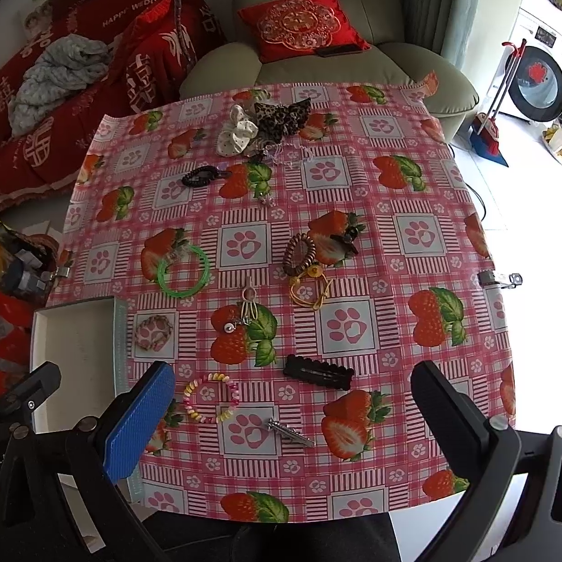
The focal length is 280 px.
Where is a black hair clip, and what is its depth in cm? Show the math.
Pixel: (320, 373)
Edges: (285, 365), (351, 379)
Size in the image = √((351 − 285)² + (379 − 365)²) = 67 px
Physical size ≈ 7.9 cm
Depth = focal length × physical size / size in the image = 280 × 7.9 / 67 = 33.0 cm
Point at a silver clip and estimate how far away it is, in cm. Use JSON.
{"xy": [288, 432], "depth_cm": 29.4}
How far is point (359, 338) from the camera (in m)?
0.329
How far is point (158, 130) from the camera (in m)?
0.499
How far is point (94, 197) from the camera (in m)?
0.447
